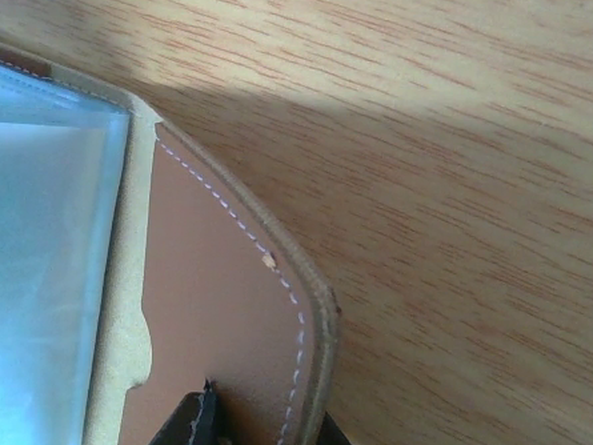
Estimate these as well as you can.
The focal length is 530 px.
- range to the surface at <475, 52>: 8.0 centimeters
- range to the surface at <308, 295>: 7.8 centimeters
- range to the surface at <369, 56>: 8.7 centimeters
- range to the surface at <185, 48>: 10.1 centimeters
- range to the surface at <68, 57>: 11.5 centimeters
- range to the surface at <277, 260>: 8.3 centimeters
